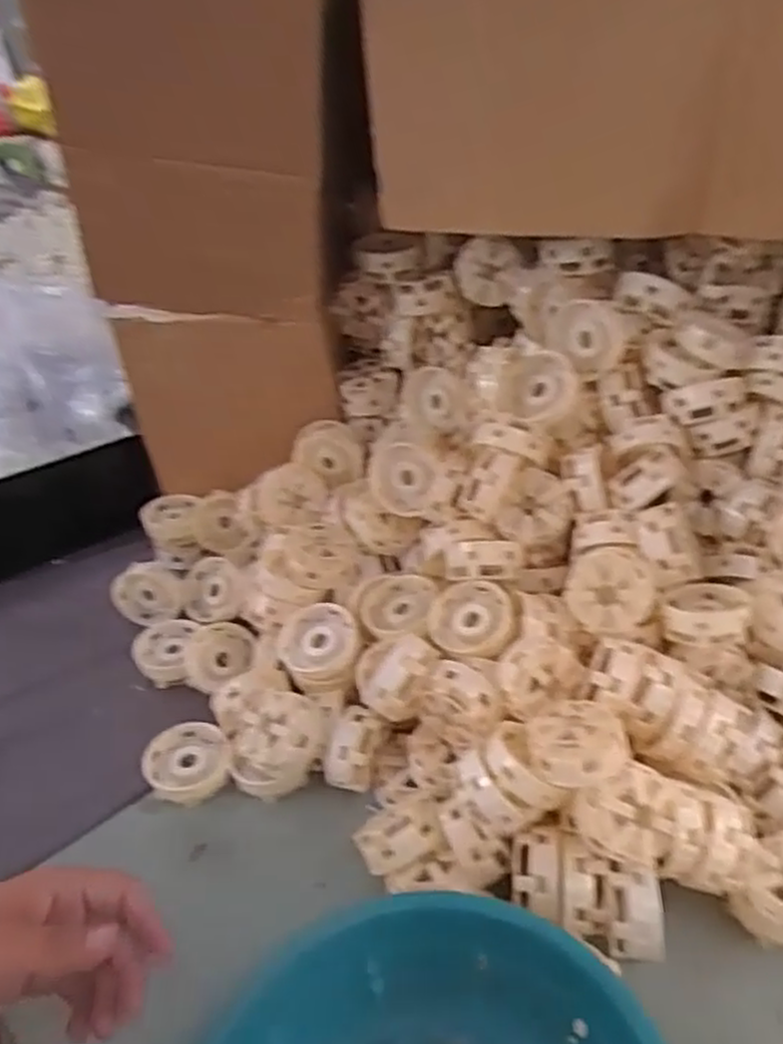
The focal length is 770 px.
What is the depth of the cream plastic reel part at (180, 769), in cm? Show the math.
Opposite edges: (141, 765), (231, 765)
Actual size ≈ 7.6 cm
Size in the image = 231 - 141 = 90 px
Distance from the camera = focal length · actual size / size in the image = 770 · 7.6 / 90 = 65.0 cm
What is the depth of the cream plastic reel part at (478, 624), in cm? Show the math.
Opposite edges: (426, 619), (518, 619)
Actual size ≈ 7.6 cm
Size in the image = 518 - 426 = 92 px
Distance from the camera = focal length · actual size / size in the image = 770 · 7.6 / 92 = 63.6 cm
